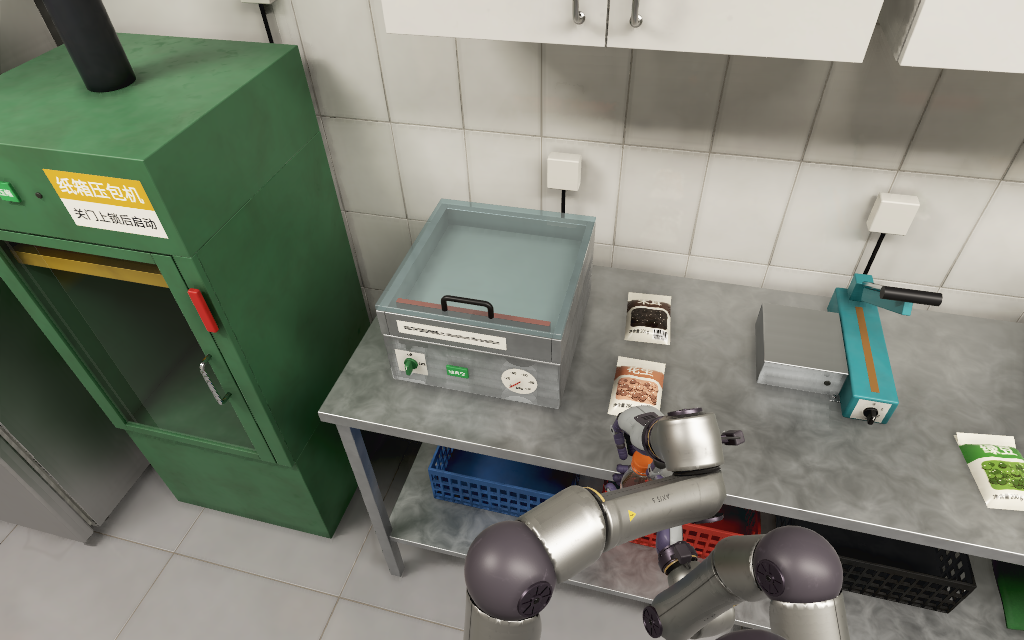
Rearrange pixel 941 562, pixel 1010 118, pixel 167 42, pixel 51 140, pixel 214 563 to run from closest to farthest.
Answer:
pixel 51 140, pixel 1010 118, pixel 167 42, pixel 941 562, pixel 214 563

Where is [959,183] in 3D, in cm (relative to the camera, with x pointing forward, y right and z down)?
(138.5, 98.3, -30.0)

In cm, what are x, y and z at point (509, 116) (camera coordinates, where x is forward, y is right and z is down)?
(155.3, -0.6, -50.1)

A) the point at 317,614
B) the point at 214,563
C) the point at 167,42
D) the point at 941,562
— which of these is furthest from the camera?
the point at 214,563

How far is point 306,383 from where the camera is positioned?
1.790 metres

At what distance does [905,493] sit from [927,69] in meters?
0.837

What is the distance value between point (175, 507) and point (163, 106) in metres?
1.515

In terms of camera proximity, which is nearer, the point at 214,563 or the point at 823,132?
the point at 823,132

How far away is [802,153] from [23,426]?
86.55 inches

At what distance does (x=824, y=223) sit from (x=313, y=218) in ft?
4.273

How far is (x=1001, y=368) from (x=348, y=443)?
60.23 inches

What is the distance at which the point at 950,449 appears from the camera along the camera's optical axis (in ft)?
4.244

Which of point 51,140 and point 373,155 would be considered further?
point 373,155

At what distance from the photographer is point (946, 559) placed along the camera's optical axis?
1674 millimetres

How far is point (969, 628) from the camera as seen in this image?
1.610m

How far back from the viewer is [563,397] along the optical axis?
142.6cm

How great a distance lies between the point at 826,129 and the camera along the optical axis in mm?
1379

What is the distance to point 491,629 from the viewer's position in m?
0.628

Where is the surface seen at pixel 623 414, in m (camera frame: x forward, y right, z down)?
(0.983, 0.174, 0.147)

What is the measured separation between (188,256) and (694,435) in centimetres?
103.9

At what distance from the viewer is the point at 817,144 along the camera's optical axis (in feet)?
4.613

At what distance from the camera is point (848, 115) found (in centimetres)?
134.8

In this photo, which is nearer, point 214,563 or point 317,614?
point 317,614
